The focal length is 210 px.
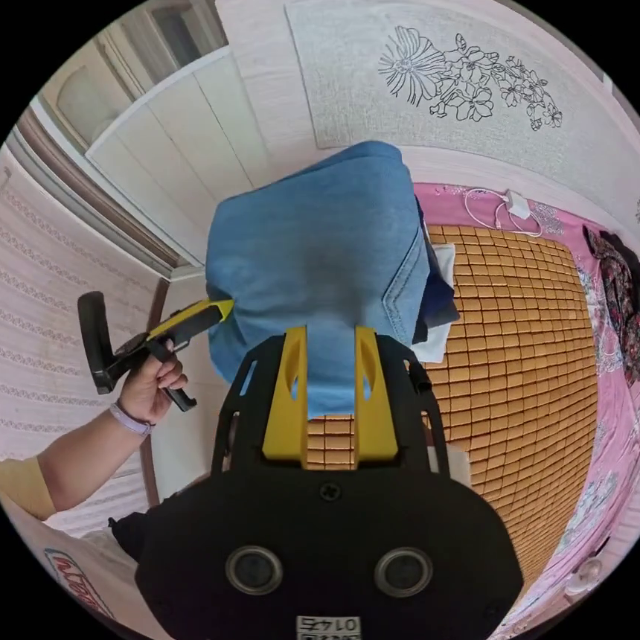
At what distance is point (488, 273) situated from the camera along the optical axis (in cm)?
26.9

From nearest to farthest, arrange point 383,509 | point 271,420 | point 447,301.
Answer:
point 383,509 → point 271,420 → point 447,301

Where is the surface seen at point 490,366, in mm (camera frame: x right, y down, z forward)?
(246, 65, 234)

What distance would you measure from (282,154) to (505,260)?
440 mm

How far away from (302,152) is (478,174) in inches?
13.51

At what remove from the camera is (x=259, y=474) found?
0.046 m

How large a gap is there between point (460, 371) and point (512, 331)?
0.117 metres

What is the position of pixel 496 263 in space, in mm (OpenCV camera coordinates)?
(297, -101, 269)

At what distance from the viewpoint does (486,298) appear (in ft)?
0.857

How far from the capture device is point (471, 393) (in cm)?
23.1

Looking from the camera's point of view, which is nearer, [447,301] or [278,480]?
[278,480]

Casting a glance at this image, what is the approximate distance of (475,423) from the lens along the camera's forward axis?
0.219 m

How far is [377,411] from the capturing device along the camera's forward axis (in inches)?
2.70

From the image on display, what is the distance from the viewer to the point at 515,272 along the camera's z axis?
25.7cm

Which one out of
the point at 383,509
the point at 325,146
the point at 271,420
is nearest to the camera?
the point at 383,509

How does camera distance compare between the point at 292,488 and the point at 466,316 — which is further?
the point at 466,316

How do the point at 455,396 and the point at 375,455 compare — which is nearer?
the point at 375,455

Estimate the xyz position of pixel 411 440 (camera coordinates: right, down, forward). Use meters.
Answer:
(0.030, 0.040, 0.057)

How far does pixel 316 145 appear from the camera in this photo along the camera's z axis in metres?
0.289

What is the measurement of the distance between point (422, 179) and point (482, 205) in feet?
0.449

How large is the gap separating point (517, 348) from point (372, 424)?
0.329m

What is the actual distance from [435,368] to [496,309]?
5.69 inches

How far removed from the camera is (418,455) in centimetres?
5.3
